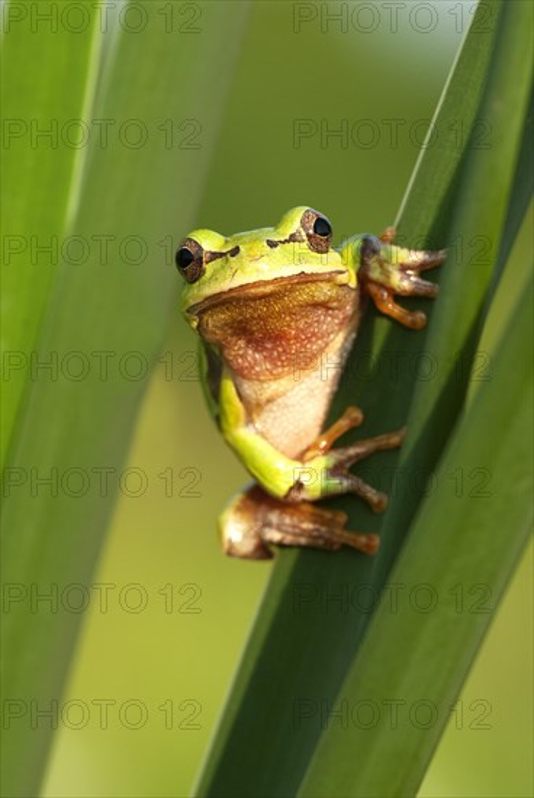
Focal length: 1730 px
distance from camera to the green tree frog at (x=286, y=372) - 196 millimetres.
